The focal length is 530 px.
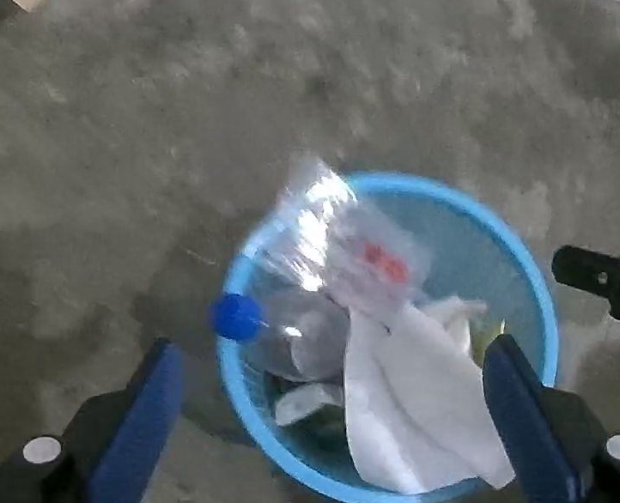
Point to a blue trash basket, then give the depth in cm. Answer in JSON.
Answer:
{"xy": [539, 304], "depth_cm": 38.6}

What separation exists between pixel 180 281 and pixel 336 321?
25.4 cm

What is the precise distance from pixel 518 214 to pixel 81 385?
0.580m

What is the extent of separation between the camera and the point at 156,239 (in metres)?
0.608

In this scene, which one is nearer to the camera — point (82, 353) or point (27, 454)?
point (27, 454)

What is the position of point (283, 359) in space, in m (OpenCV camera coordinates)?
(-0.020, 0.083, 0.399)

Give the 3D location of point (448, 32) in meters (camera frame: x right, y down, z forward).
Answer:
(0.225, -0.356, 0.785)

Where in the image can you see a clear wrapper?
(333, 244)

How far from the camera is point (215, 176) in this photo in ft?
2.121

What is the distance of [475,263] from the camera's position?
1.436ft

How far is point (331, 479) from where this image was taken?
32.4 cm

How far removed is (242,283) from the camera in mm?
376

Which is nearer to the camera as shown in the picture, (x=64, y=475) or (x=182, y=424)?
(x=64, y=475)

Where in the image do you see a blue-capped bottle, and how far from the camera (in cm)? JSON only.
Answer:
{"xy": [239, 317], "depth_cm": 34.3}

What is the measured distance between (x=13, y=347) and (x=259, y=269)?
35.9cm

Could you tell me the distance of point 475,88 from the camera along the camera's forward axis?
0.741 meters

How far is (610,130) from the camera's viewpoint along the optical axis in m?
0.739

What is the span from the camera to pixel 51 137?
0.650 meters

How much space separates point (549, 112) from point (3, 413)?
858 mm

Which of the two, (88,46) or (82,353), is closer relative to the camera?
(82,353)
